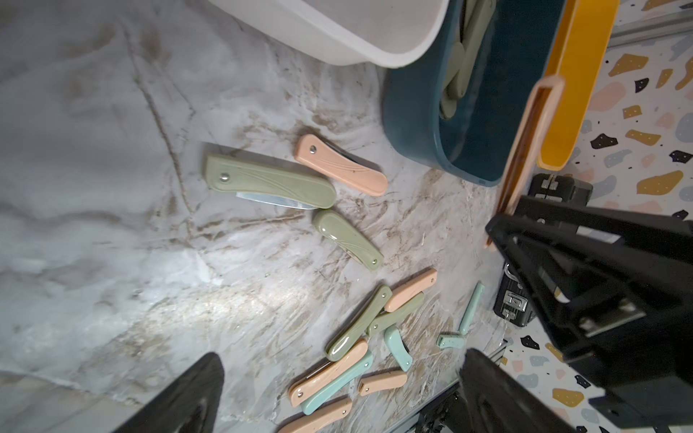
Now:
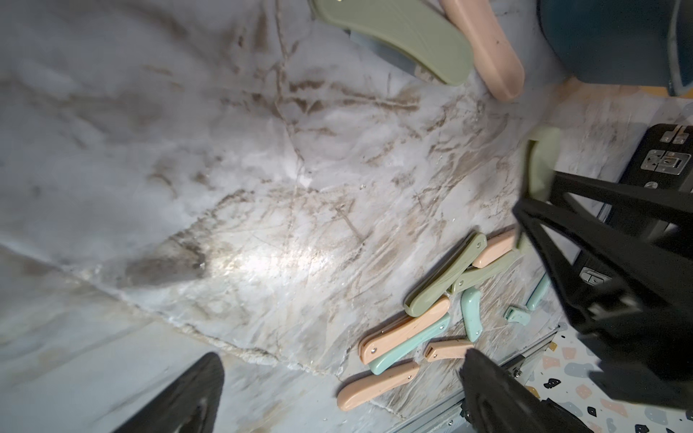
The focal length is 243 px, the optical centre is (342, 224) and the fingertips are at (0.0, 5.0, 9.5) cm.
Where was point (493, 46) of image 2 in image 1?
[351, 174]
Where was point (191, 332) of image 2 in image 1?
[132, 404]
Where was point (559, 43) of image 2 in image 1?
[407, 154]
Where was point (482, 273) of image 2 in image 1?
[395, 314]
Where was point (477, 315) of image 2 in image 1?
[402, 348]
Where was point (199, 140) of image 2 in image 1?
[132, 274]
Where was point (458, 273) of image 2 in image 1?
[370, 319]
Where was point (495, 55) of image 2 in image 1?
[354, 178]
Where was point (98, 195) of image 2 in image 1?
[60, 323]
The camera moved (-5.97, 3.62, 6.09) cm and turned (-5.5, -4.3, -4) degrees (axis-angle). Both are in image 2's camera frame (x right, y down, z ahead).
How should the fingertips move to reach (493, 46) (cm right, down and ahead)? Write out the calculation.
In image 1: (351, 174)
Lens distortion: small
Corrected for the turn = (351, 174) rotated by (5.5, 4.3, 4) degrees = (374, 150)
Disparity in x = 374 - 493 = -119 px
Pixels from centre = 374 - 342 = 32 px
Depth = (focal length · move right - pixels from centre · move ahead) / disparity = (243 · (-5.97) - 32 · 6.09) / (-119) = (-1450.71 - 194.88) / (-119) = -1645.59 / (-119) = 13.8 cm
Right of the camera ≈ 8.6 cm
Down from the camera ≈ -9.5 cm
Offset = (right, down, depth) - fingertips = (8.6, -9.5, 13.8) - (0.0, 5.0, 9.5) = (8.6, -14.5, 4.3) cm
Between the fingers? no
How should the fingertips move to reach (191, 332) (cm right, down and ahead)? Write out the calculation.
In image 1: (132, 404)
Lens distortion: small
Corrected for the turn = (132, 404) rotated by (5.5, 4.3, 4) degrees = (163, 349)
Disparity in x = 163 - 191 = -28 px
Pixels from centre = 163 - 342 = -179 px
Depth = (focal length · move right - pixels from centre · move ahead) / disparity = (243 · (-5.97) - (-179) · 6.09) / (-28) = (-1450.71 - (-1090.11)) / (-28) = -360.6 / (-28) = 12.9 cm
Right of the camera ≈ -8.0 cm
Down from the camera ≈ 5.4 cm
Offset = (right, down, depth) - fingertips = (-8.0, 5.4, 12.9) - (0.0, 5.0, 9.5) = (-8.0, 0.4, 3.4) cm
Between the fingers? no
